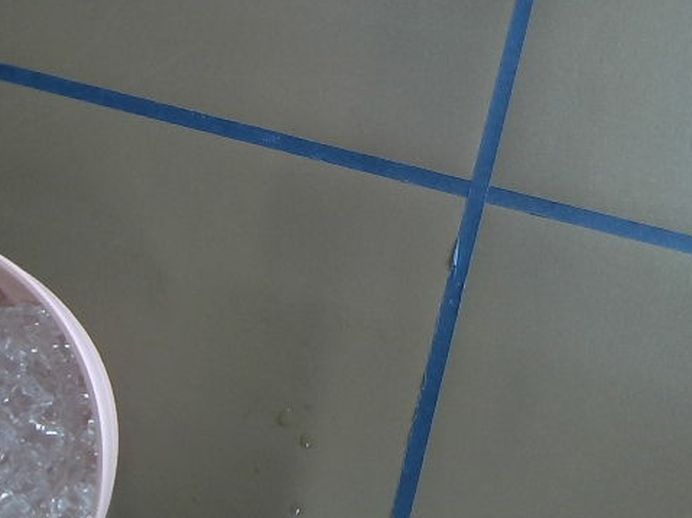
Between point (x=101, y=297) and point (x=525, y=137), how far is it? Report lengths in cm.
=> Looks like 25.4 cm.
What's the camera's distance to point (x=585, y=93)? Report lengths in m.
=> Depth: 0.381 m.
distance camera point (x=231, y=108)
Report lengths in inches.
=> Looks like 15.0 in.
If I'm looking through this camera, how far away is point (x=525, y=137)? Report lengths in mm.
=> 379 mm.
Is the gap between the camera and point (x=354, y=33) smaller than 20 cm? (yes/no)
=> No
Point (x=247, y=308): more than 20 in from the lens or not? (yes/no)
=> No
